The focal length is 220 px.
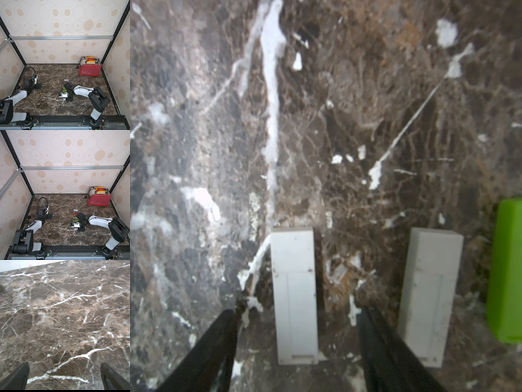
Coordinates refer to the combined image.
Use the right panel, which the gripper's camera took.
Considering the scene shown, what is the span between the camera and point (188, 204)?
0.290 feet

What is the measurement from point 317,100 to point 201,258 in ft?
0.265

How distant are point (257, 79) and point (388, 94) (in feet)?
0.172

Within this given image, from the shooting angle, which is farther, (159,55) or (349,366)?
(349,366)

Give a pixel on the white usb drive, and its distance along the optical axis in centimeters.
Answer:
(294, 291), 9.3 centimeters

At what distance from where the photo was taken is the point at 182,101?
0.270ft

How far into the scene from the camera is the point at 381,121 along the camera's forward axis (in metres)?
0.092

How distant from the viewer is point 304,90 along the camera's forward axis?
0.286ft

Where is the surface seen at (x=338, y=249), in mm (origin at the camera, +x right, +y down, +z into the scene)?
(5, 22, 99)

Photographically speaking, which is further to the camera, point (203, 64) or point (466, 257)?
point (466, 257)

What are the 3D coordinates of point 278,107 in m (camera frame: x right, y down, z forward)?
(-0.020, -0.034, 0.087)

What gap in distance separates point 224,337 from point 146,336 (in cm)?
5.5

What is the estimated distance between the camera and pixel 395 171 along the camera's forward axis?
9.6cm

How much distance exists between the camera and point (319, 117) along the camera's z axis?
8.9 cm

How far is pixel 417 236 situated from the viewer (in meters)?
0.095

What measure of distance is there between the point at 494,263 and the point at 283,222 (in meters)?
0.092

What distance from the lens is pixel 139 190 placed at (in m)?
0.085
